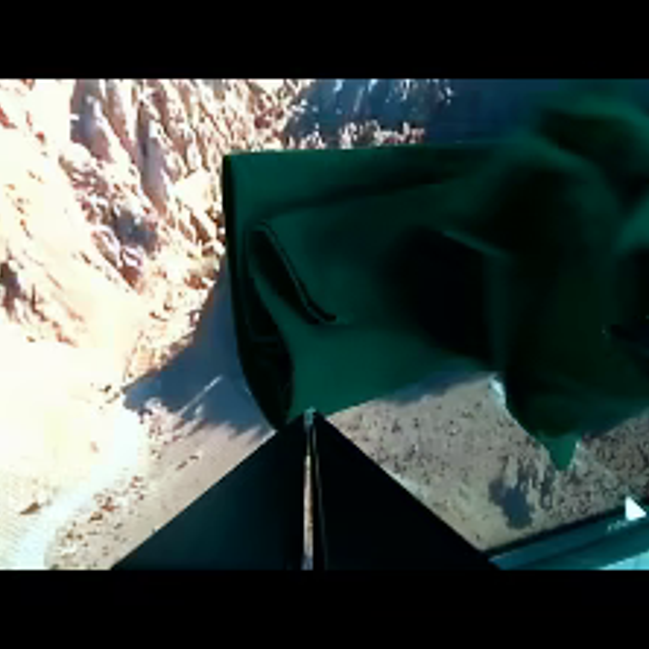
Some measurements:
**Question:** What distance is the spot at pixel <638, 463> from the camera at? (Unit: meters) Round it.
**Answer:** Roughly 0.50 m from the viewpoint.

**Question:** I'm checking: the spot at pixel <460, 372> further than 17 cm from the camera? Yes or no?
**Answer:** Yes

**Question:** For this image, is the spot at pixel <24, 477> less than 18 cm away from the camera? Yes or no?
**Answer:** No

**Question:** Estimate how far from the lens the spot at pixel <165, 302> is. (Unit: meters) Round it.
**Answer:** Approximately 0.33 m.

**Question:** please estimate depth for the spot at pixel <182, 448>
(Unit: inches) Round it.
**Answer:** It's 14 in away.

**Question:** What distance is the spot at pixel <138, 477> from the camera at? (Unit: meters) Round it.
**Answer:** Maybe 0.34 m.

